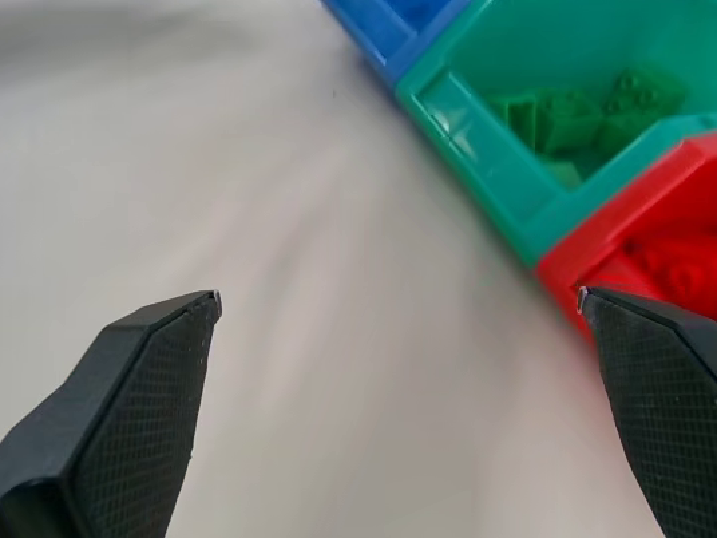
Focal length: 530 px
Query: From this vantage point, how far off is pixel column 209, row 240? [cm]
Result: 22.5cm
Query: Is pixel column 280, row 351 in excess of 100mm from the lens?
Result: Yes
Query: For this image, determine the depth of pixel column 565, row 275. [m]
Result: 0.195m
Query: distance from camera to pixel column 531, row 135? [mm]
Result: 263mm
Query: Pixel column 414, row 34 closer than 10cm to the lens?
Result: No
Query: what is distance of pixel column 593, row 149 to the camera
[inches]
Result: 11.1in
